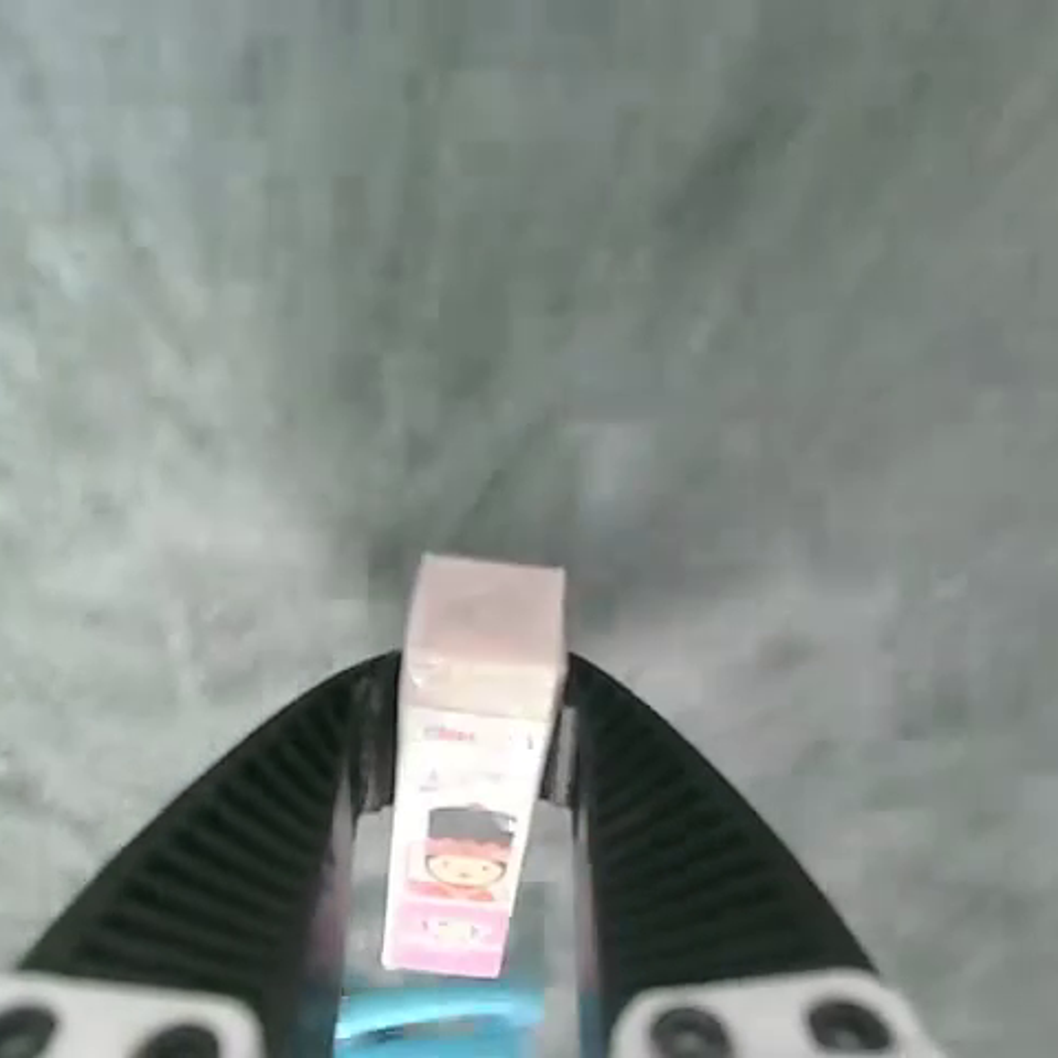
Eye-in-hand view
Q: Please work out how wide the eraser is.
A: 0.017 metres
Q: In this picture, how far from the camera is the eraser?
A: 0.113 metres
